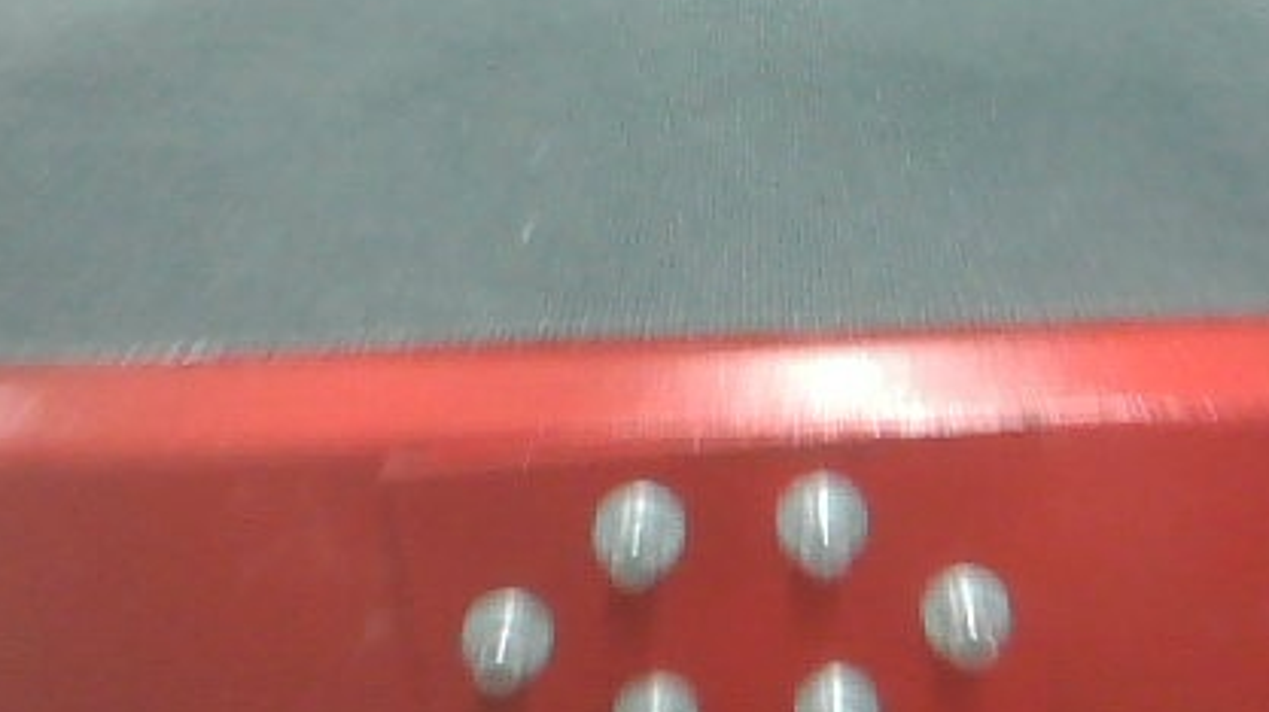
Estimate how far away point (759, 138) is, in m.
0.449
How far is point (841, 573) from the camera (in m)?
0.338
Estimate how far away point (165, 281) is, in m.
0.373
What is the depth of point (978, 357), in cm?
33.9
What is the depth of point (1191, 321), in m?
0.350
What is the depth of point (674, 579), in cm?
33.7
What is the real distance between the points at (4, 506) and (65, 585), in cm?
2.4
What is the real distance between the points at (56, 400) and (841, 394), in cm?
17.3
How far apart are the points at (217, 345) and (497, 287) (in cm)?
6.5
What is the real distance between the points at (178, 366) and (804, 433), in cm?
14.5
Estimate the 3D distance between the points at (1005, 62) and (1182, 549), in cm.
19.9
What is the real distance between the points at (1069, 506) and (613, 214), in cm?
14.2
